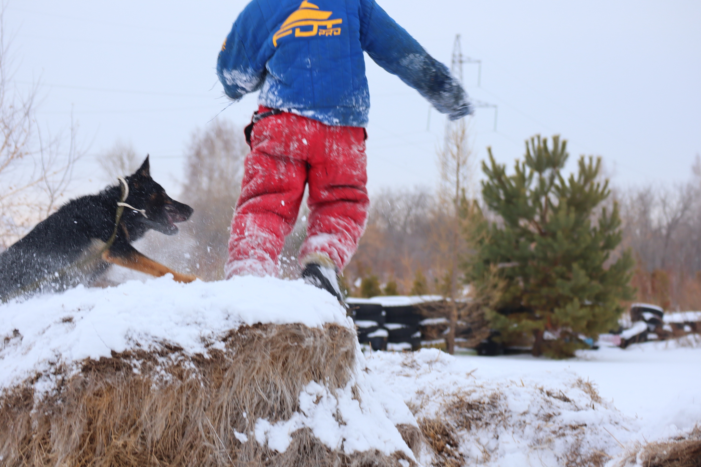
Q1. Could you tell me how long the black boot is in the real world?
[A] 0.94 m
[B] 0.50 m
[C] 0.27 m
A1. [C]

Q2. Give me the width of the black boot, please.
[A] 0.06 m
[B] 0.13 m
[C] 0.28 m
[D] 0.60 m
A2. [B]

